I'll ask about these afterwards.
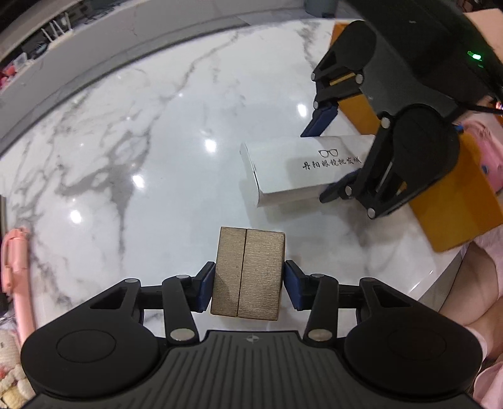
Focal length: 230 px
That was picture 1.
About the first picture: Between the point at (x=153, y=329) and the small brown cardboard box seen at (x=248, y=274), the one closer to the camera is the small brown cardboard box seen at (x=248, y=274).
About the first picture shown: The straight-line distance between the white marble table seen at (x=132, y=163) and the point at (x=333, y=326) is 25.5cm.
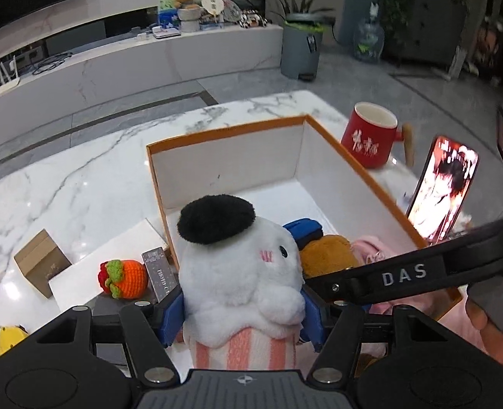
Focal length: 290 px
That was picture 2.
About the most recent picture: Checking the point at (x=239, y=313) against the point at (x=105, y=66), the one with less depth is the point at (x=239, y=313).
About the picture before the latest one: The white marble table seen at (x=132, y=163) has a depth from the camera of 23.9cm.
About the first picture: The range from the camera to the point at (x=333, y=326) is 6.5cm.
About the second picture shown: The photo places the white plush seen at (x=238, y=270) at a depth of 12.2cm.
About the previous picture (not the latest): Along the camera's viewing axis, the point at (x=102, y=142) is 25.1cm out.
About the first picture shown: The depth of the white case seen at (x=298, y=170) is 17.1cm.
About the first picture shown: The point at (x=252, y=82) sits 28.9cm from the camera.
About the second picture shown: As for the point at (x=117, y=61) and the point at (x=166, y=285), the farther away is the point at (x=117, y=61).
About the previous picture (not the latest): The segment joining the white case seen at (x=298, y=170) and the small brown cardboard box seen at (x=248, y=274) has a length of 8.5cm.
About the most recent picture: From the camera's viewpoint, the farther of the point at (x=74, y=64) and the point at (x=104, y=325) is the point at (x=74, y=64).
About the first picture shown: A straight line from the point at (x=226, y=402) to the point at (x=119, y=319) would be 4.5cm long.
